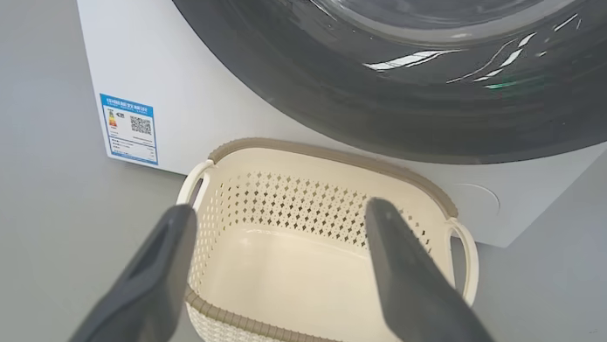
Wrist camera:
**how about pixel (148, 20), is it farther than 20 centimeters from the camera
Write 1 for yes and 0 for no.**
1

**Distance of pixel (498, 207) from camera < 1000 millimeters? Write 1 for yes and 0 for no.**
1

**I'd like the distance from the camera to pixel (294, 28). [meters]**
0.360 meters

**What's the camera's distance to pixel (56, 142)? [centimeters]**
57.4 centimeters

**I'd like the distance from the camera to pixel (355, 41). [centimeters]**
36.6 centimeters

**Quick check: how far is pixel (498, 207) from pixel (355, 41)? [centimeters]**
30.1 centimeters

